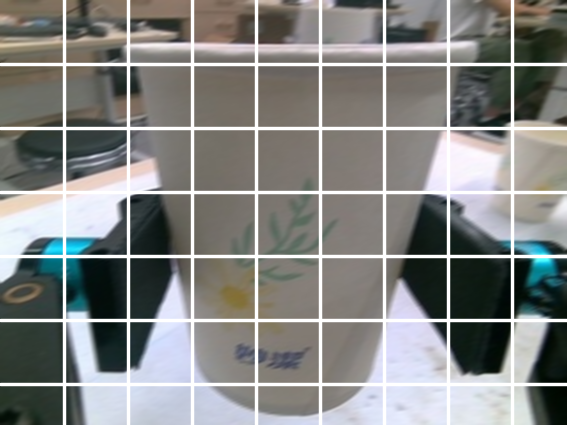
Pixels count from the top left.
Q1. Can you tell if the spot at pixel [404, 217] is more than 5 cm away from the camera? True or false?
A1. true

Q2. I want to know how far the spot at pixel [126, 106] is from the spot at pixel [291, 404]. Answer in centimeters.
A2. approx. 270.7 cm

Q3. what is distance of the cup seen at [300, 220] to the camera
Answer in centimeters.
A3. approx. 7.3 cm

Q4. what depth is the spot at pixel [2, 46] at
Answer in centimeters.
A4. approx. 102.9 cm

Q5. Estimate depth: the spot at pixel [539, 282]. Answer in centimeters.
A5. approx. 8.0 cm

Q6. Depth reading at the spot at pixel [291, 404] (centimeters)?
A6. approx. 9.4 cm

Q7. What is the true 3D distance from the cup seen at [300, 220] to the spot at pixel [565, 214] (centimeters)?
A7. approx. 43.8 cm

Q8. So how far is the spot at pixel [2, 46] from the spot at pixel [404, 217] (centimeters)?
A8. approx. 134.5 cm

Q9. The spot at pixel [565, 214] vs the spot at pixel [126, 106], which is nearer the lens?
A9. the spot at pixel [565, 214]

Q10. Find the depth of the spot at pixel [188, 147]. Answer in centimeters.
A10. approx. 7.2 cm

